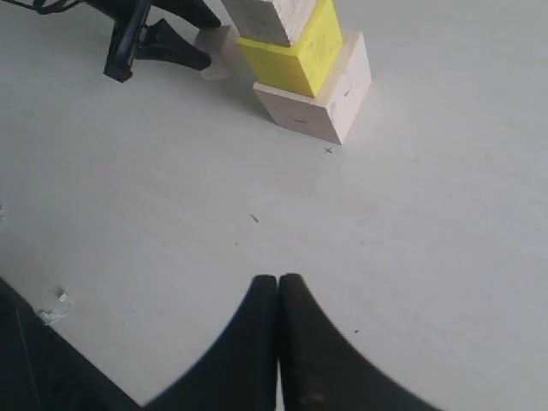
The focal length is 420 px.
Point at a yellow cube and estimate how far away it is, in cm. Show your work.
Position in the image: (297, 68)
Edge pixels: (258, 77), (341, 36)
Span in the image = sqrt((341 - 258)^2 + (77 - 36)^2) = 93 px
Physical span ≈ 8.2 cm
Distance = focal length * physical span / span in the image = 420 * 8.2 / 93 = 37.0 cm
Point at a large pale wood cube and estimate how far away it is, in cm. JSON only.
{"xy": [324, 117], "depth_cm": 39.6}
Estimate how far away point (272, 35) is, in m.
0.320
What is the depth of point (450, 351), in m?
0.348
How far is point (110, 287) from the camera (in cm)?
48.6
